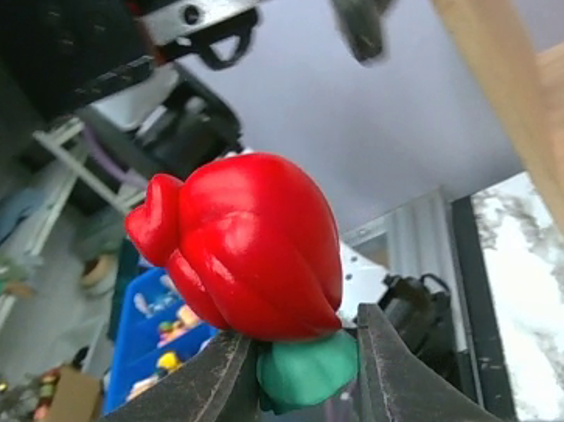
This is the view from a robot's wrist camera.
* **grip width for the red toy at (243,236):** 3.2 cm
* **the red toy at (243,236) depth estimate:** 10.5 cm
